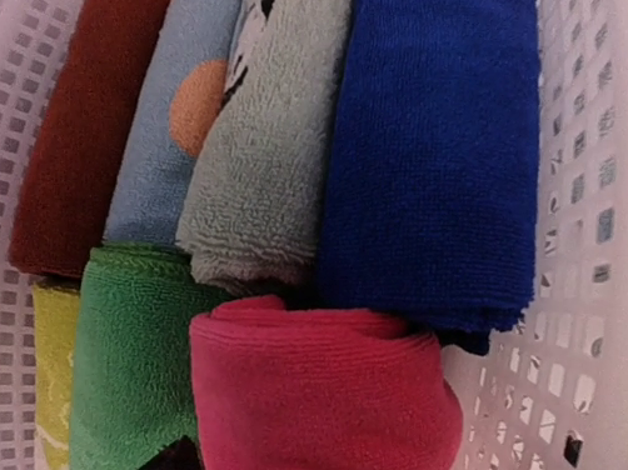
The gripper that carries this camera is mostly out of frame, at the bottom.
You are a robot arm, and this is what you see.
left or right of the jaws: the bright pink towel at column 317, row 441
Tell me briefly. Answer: Left for the bright pink towel at column 317, row 441.
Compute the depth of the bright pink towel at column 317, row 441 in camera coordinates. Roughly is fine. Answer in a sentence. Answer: That's 9cm.
